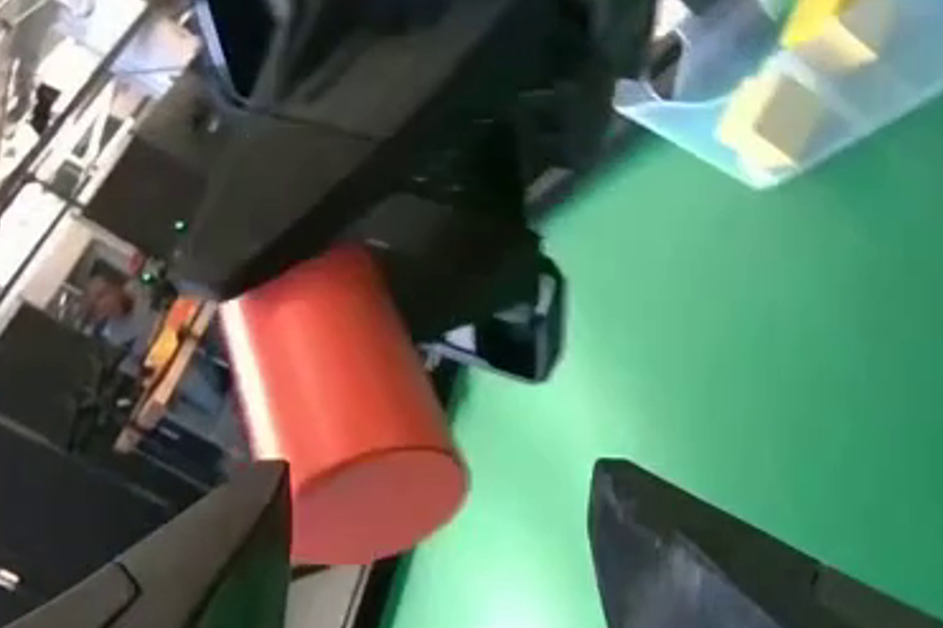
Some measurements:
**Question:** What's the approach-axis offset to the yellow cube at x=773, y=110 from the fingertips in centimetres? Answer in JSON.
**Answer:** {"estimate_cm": 26.9}

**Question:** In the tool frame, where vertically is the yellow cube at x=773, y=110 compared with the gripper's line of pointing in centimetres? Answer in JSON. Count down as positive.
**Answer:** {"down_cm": -3.5}

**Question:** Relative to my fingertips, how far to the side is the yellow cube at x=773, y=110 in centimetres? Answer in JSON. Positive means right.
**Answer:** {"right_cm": 15.8}

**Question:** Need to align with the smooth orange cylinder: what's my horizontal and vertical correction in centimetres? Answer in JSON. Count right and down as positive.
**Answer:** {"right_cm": -1.6, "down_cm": -0.7}

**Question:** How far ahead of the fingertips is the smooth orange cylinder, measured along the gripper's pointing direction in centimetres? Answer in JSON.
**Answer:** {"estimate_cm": 1.8}

